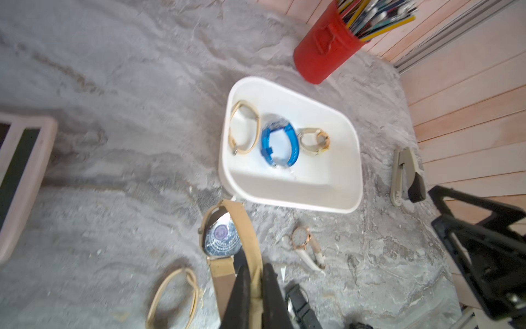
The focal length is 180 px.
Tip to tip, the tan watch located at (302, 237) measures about 3.0 inches.
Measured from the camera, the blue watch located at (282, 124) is 11.5 inches away.
